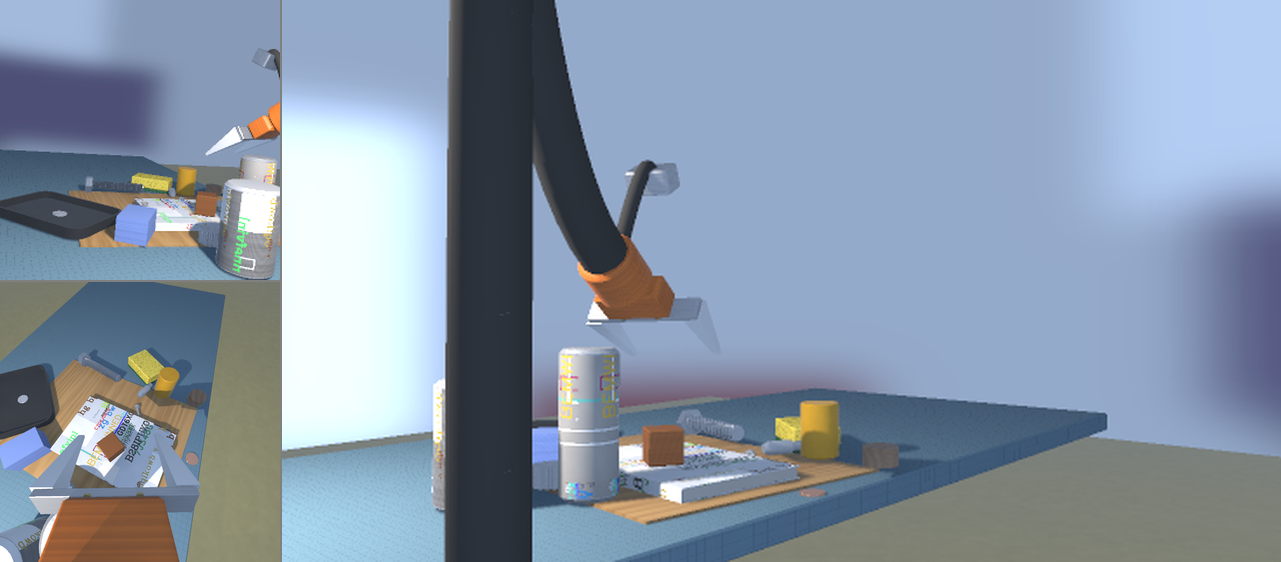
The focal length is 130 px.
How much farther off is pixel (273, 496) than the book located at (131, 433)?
651 millimeters
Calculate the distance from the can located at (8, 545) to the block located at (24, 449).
146 millimeters
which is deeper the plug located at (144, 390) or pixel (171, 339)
pixel (171, 339)
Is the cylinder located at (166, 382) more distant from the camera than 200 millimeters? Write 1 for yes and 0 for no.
1
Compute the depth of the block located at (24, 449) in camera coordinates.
216 millimeters
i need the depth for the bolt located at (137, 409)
309 millimeters
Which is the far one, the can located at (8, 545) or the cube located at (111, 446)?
the cube
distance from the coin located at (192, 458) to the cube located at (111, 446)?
167 millimeters
